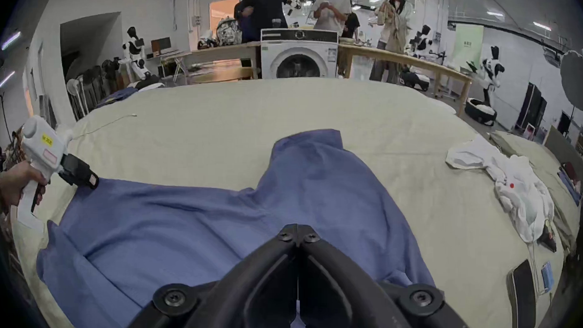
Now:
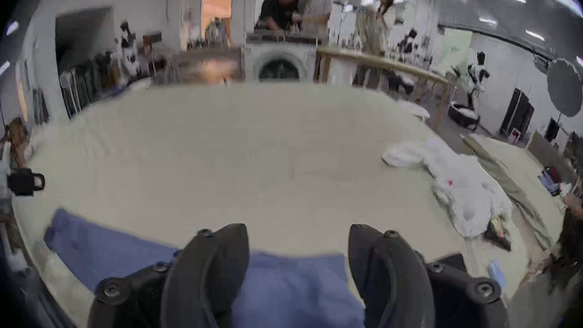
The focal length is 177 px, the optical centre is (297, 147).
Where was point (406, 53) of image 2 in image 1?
[420, 49]
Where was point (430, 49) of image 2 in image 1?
[442, 45]
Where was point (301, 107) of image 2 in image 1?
[340, 104]
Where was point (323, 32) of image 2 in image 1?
[341, 28]
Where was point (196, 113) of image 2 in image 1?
[215, 113]
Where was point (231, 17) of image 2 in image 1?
hidden
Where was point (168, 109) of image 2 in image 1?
[181, 110]
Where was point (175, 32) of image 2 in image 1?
[184, 38]
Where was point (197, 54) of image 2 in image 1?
[210, 54]
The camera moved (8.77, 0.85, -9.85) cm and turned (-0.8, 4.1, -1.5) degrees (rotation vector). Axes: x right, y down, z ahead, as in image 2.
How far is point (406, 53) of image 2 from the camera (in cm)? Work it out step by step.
Same point in image 1: (420, 49)
Lens distortion: too large to triangulate
Depth ≈ 319.2 cm
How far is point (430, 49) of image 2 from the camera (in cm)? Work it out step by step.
Same point in image 1: (442, 45)
Lens distortion: too large to triangulate
Depth ≈ 444.7 cm
